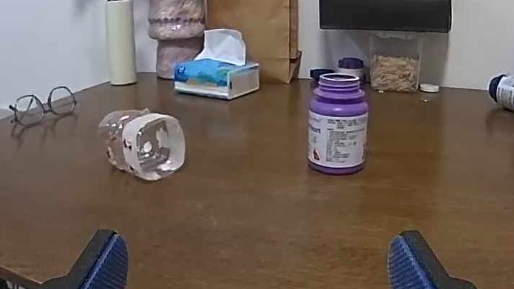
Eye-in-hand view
**Considering the gripper fingers open to 0.1 m, is the purple pill bottle too wide to fit between them?**
No

**Holding the camera still, in which sideways direction must the purple pill bottle be moved to be centred in the image?**
Left

